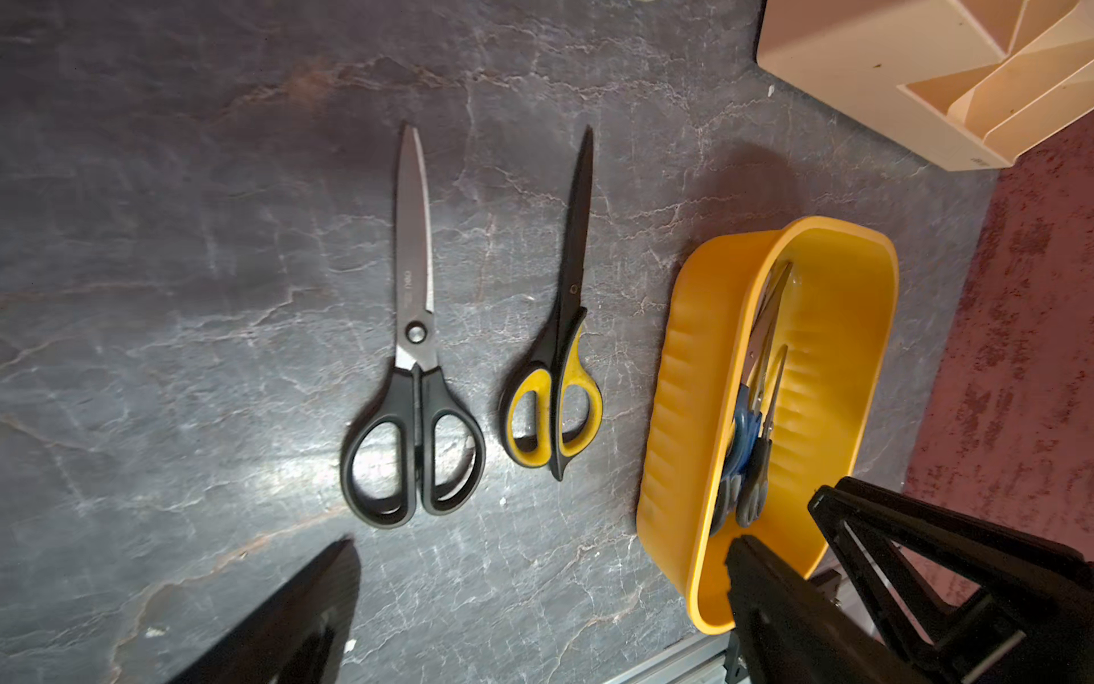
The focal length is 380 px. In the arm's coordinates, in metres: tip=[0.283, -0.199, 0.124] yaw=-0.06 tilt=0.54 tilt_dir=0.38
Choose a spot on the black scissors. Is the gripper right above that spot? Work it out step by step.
Black scissors: pixel (416, 402)
Where the gripper would land: (438, 403)
Offset right in the image ≈ -0.010 m
Offset up in the image ≈ 0.000 m
Image right, in the arm's axes = (cos(yaw), sin(yaw)) = (cos(-0.06), sin(-0.06)) = (0.998, -0.060)
Image up, in the arm's axes = (-sin(yaw), cos(yaw)) = (0.060, 0.998)
Move = offset right × image right + offset up × image up = -0.010 × (0.998, -0.060) + 0.000 × (0.060, 0.998) = (-0.010, 0.001) m
Goal = tip + move = (0.283, -0.199) + (-0.010, 0.001) = (0.273, -0.198) m
Length of the move = √((-0.010)² + 0.001²) = 0.010 m
Lined up (within 0.02 m)? 0.010 < 0.02, so yes
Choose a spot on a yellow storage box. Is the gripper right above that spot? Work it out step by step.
Yellow storage box: pixel (837, 309)
Where the gripper would land: (438, 403)
Offset right in the image ≈ 0.296 m
Offset up in the image ≈ 0.021 m
Image right, in the arm's axes = (cos(yaw), sin(yaw)) = (cos(-0.06), sin(-0.06)) = (0.998, -0.060)
Image up, in the arm's axes = (-sin(yaw), cos(yaw)) = (0.060, 0.998)
Move = offset right × image right + offset up × image up = 0.296 × (0.998, -0.060) + 0.021 × (0.060, 0.998) = (0.297, 0.003) m
Goal = tip + move = (0.283, -0.199) + (0.297, 0.003) = (0.580, -0.196) m
Length of the move = √(0.297² + 0.003²) = 0.297 m
Lined up (within 0.02 m)? 0.297 ≥ 0.02, so no
